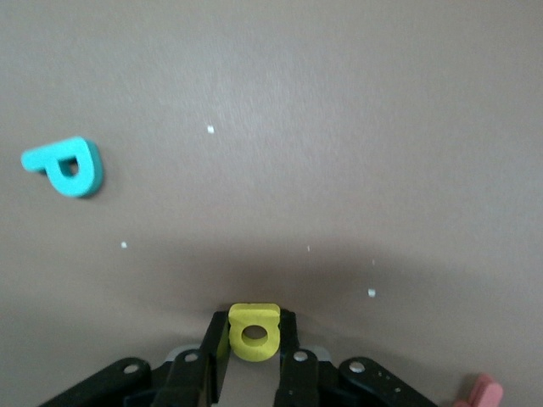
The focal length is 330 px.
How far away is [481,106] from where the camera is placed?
0.153m

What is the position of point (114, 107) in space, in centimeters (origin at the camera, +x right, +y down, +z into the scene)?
(-7.6, -4.7, 15.5)

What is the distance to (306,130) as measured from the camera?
0.506ft

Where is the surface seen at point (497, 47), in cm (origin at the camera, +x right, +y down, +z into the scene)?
(10.4, -7.4, 15.2)

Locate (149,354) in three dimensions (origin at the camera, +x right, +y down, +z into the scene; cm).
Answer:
(-6.1, 7.2, 15.9)

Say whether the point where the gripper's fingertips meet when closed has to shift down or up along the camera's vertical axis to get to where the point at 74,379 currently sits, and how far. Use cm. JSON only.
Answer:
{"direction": "down", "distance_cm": 2.3}

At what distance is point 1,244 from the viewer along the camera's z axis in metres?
0.158

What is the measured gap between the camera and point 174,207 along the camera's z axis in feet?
0.513

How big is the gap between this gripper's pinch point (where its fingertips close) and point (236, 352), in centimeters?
1.8

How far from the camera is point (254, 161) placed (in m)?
0.155

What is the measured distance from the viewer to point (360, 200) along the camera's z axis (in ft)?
0.509

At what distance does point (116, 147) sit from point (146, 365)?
9.9 centimetres

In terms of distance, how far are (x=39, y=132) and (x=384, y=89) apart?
165 millimetres

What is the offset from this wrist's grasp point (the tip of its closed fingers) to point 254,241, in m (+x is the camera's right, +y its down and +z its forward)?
(0.001, -0.046, -0.008)

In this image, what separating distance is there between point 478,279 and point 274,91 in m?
0.132

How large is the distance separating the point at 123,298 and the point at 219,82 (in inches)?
4.45

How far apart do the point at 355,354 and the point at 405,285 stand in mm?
41

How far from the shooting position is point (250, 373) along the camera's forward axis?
6.27 inches

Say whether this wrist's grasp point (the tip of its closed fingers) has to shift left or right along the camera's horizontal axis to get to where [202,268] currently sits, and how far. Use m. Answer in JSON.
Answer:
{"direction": "left", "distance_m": 0.024}

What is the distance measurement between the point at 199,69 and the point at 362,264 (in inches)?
4.74

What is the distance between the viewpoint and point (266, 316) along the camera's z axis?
0.483 feet

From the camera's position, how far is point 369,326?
0.158 metres
